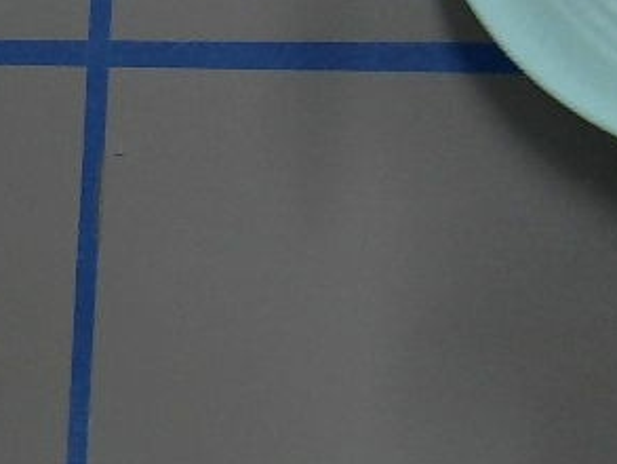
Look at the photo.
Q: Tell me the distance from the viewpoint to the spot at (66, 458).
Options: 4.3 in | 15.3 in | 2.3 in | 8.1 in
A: 15.3 in
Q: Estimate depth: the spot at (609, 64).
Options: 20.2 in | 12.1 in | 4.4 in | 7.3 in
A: 12.1 in
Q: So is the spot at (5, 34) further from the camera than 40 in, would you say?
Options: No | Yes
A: No
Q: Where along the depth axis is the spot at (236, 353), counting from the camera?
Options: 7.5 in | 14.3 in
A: 14.3 in
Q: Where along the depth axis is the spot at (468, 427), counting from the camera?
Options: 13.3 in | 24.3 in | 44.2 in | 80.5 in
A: 13.3 in
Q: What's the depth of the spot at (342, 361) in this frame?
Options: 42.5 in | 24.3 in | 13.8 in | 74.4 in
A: 13.8 in
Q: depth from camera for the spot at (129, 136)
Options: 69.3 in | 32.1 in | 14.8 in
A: 14.8 in
